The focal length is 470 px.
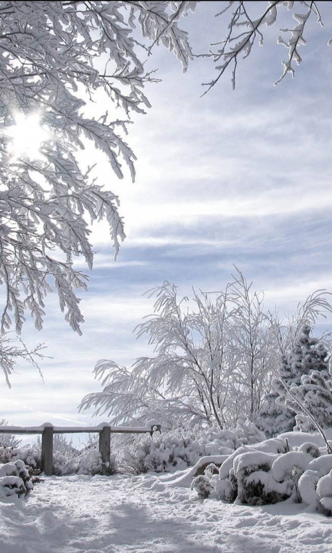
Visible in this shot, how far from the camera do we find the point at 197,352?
612 inches

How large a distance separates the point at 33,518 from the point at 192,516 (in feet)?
5.48

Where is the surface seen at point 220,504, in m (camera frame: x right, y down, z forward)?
(0.62, 2.58, 5.32)

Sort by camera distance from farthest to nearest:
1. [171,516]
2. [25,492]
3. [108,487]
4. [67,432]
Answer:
[67,432] → [108,487] → [25,492] → [171,516]

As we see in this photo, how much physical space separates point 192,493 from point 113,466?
496 cm

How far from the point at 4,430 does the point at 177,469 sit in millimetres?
3688

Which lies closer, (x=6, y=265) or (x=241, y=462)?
(x=241, y=462)

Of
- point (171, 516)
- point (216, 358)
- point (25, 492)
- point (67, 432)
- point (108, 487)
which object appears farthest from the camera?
point (216, 358)

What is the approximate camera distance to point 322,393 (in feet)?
21.4

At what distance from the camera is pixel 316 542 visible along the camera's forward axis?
3709 mm

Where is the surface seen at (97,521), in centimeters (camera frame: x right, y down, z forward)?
(-69, 247, 475)

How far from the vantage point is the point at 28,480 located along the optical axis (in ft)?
21.7

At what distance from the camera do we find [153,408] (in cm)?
1515

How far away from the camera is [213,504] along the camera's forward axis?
5.37 m

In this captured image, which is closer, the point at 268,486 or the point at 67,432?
the point at 268,486

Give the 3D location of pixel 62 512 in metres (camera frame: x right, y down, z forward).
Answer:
(-1.15, 2.62, 5.23)

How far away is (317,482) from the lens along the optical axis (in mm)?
4805

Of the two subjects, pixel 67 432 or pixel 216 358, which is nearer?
pixel 67 432

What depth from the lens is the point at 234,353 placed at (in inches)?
610

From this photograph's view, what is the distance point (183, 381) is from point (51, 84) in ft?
40.2

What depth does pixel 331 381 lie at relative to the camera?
6449 mm

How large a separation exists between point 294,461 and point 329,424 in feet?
6.39

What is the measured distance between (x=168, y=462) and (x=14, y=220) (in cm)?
570
